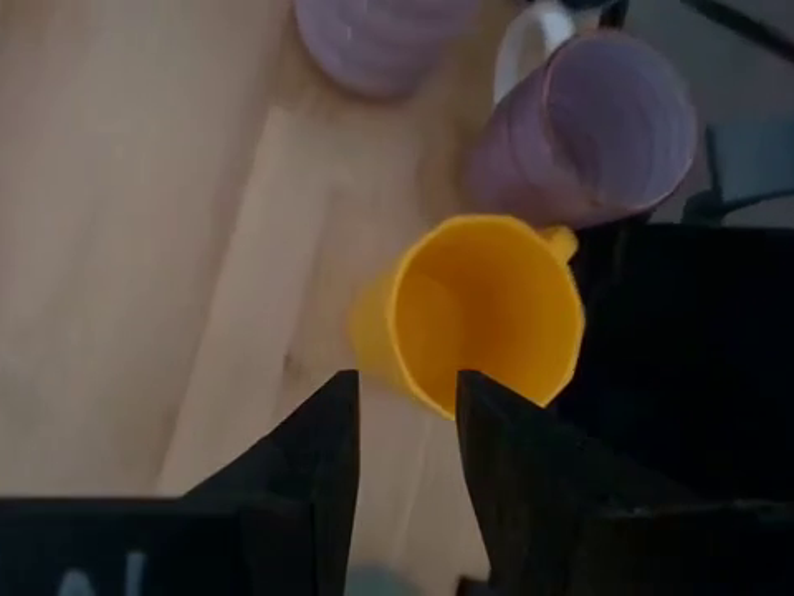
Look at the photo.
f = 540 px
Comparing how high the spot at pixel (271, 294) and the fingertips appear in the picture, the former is higher.
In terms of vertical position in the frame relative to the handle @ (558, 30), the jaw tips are further down.
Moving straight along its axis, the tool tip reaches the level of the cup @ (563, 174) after 14.6 centimetres.
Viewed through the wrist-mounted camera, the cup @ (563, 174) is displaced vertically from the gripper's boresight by 2.8 centimetres up.
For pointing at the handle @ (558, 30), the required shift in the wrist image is up.
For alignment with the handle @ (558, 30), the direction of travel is right.
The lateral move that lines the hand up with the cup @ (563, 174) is 7.7 centimetres to the right.
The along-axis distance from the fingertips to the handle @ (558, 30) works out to 19.3 centimetres.
